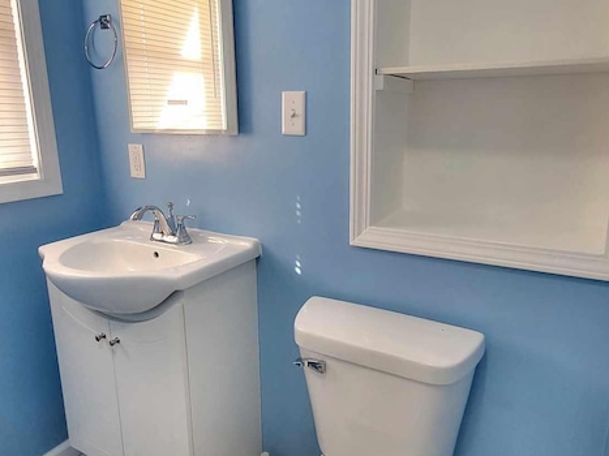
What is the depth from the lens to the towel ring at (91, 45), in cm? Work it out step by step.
Opposite edges: (100, 15), (100, 71)
Actual span across the line of sight ~ 20.0 cm
Span in the image = 71 - 15 = 56 px
Focal length ~ 430 px
Depth = focal length * actual span / span in the image = 430 * 20.0 / 56 = 153.6 cm
